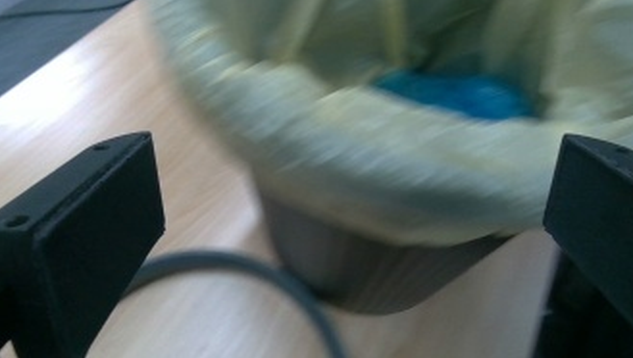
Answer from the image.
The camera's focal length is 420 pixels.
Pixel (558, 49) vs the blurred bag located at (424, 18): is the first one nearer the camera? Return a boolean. true
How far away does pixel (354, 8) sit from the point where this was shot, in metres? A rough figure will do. The camera is 0.28 m from pixel (354, 8).
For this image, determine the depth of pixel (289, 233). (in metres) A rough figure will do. Estimated at 0.28 m.
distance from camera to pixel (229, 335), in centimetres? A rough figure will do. The camera is 35 cm from pixel (229, 335).
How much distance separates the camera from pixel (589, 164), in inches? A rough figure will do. Its depth is about 3 in.
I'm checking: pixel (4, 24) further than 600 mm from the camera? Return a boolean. true
